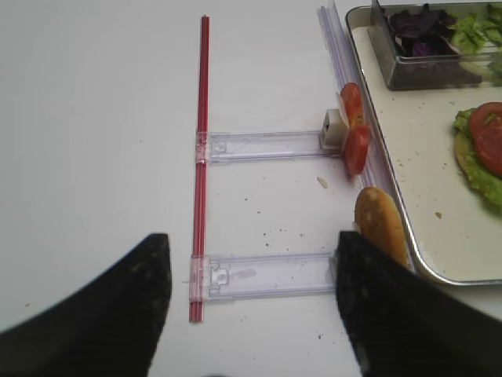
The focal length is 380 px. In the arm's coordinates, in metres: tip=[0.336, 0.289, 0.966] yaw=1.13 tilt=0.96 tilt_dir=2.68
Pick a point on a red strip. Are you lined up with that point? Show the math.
Red strip: pixel (201, 169)
Going straight down, the gripper lands at: (244, 358)
Error right in the picture ≈ -0.045 m
Error up in the picture ≈ 0.175 m
Picture right, in the arm's axes = (cos(yaw), sin(yaw)) = (cos(1.13), sin(1.13)) = (0.427, 0.904)
Picture up, in the arm's axes = (-sin(yaw), cos(yaw)) = (-0.904, 0.427)
Move = error right × picture right + error up × picture up = -0.045 × (0.427, 0.904) + 0.175 × (-0.904, 0.427) = (-0.177, 0.034) m
New position = tip + move = (0.336, 0.289) + (-0.177, 0.034) = (0.159, 0.323) m
Length of the move = √((-0.177)² + 0.034²) = 0.180 m
Lined up (within 0.02 m)? 0.180 ≥ 0.02, so no
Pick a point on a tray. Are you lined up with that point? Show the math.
Tray: pixel (453, 233)
Going straight down, the gripper lands at: (244, 358)
Error right in the picture ≈ 0.189 m
Error up in the picture ≈ 0.100 m
Picture right, in the arm's axes = (cos(yaw), sin(yaw)) = (cos(1.13), sin(1.13)) = (0.427, 0.904)
Picture up, in the arm's axes = (-sin(yaw), cos(yaw)) = (-0.904, 0.427)
Move = error right × picture right + error up × picture up = 0.189 × (0.427, 0.904) + 0.100 × (-0.904, 0.427) = (-0.010, 0.214) m
New position = tip + move = (0.336, 0.289) + (-0.010, 0.214) = (0.326, 0.503) m
Length of the move = √((-0.010)² + 0.214²) = 0.214 m
Lined up (within 0.02 m)? 0.214 ≥ 0.02, so no
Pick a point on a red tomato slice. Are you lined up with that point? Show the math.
Red tomato slice: pixel (358, 140)
Going straight down, the gripper lands at: (244, 358)
Error right in the picture ≈ 0.101 m
Error up in the picture ≈ 0.169 m
Picture right, in the arm's axes = (cos(yaw), sin(yaw)) = (cos(1.13), sin(1.13)) = (0.427, 0.904)
Picture up, in the arm's axes = (-sin(yaw), cos(yaw)) = (-0.904, 0.427)
Move = error right × picture right + error up × picture up = 0.101 × (0.427, 0.904) + 0.169 × (-0.904, 0.427) = (-0.110, 0.163) m
New position = tip + move = (0.336, 0.289) + (-0.110, 0.163) = (0.226, 0.452) m
Length of the move = √((-0.110)² + 0.163²) = 0.197 m
Lined up (within 0.02 m)? 0.197 ≥ 0.02, so no
